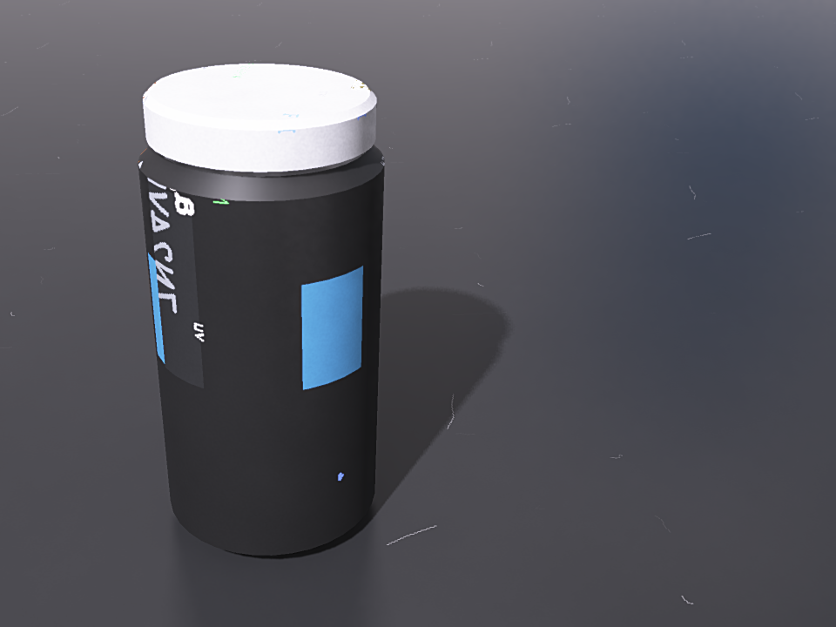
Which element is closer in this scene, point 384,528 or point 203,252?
point 203,252

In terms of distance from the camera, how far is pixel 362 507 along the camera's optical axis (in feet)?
1.041

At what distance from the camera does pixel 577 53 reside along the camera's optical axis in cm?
100.8

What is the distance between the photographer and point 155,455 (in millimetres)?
355

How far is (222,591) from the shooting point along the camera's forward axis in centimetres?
29.5

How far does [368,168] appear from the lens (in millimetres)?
266

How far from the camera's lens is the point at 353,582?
30.1 cm

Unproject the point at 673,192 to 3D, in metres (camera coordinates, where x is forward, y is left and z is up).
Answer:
(0.636, -0.171, 0.081)

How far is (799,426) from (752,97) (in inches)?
22.20

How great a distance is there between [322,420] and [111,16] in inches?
36.47

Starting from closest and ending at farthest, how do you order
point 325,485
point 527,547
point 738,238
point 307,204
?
point 307,204, point 325,485, point 527,547, point 738,238

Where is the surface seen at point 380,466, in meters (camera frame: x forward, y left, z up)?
(0.355, 0.014, -0.057)

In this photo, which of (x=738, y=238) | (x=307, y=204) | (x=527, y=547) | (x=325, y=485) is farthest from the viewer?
(x=738, y=238)

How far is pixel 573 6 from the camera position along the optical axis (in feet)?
4.153

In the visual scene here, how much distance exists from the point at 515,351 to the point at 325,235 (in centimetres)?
19.6

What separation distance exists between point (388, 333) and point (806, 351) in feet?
0.649

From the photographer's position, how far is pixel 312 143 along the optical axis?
0.808 feet

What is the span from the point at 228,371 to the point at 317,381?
26 mm

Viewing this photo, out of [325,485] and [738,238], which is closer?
[325,485]

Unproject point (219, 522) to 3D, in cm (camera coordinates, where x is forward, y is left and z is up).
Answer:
(29.8, 6.2, -6.5)

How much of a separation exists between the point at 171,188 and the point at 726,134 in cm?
61.2

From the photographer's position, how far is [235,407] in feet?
0.905

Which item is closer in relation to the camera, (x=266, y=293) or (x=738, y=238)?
(x=266, y=293)
